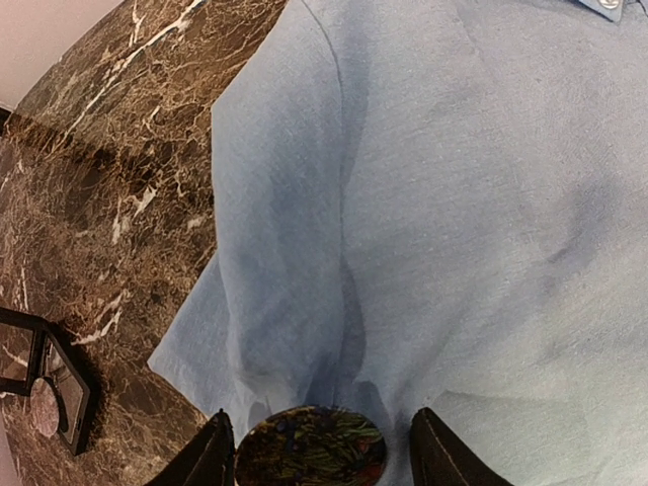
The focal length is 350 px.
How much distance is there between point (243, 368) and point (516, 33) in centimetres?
15.8

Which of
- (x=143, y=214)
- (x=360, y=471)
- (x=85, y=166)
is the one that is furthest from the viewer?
(x=85, y=166)

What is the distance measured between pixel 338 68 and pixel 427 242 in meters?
0.059

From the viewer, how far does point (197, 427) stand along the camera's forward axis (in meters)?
0.145

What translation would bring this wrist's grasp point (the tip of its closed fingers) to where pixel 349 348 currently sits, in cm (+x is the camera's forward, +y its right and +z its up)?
(0.7, 0.8, 2.3)

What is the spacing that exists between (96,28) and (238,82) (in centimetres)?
24.0

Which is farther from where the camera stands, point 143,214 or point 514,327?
point 143,214

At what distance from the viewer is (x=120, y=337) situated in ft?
0.559

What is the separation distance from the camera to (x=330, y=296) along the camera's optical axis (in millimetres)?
95

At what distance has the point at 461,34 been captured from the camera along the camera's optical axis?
9.8cm

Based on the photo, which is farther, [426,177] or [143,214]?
[143,214]

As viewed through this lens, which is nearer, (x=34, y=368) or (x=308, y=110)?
(x=308, y=110)

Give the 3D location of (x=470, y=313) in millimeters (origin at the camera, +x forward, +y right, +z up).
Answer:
(95, 46, -21)

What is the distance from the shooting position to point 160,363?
130 millimetres

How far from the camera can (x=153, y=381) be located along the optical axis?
15.8 cm

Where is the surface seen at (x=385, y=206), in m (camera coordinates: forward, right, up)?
(0.099, 0.020, 0.011)

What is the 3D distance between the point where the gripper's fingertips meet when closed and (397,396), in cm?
2.4

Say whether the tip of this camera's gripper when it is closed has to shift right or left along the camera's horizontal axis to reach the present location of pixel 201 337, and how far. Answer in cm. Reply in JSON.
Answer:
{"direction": "left", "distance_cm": 4.6}

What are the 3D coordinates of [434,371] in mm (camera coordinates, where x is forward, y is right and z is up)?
(96, 36, -38)

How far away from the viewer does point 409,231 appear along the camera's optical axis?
9.8cm

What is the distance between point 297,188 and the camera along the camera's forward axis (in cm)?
9.2

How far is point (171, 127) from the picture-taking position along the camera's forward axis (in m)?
0.176

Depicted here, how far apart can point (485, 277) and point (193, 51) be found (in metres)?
0.199

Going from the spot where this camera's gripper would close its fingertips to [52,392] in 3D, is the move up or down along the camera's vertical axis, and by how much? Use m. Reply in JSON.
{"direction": "down", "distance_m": 0.048}

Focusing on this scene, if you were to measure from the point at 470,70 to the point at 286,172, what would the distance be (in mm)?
71

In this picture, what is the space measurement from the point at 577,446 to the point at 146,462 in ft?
0.683

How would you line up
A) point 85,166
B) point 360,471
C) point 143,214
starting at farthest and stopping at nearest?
1. point 85,166
2. point 143,214
3. point 360,471
